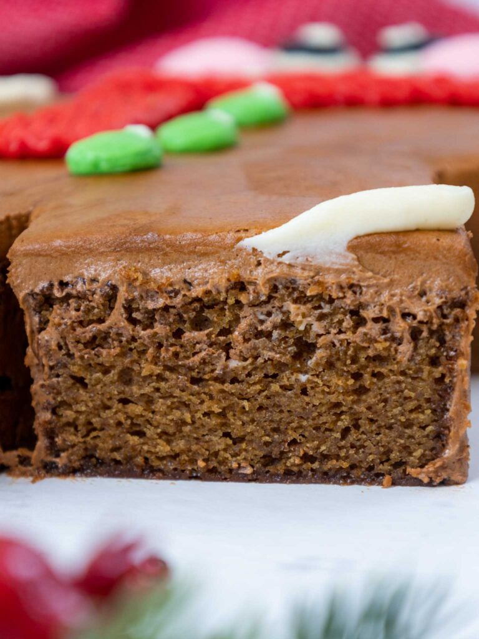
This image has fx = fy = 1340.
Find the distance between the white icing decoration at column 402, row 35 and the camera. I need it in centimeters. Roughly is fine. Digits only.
41
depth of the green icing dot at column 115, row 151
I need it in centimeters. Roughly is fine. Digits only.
28
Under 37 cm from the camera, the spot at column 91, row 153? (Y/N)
Y
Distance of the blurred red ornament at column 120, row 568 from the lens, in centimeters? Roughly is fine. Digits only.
18
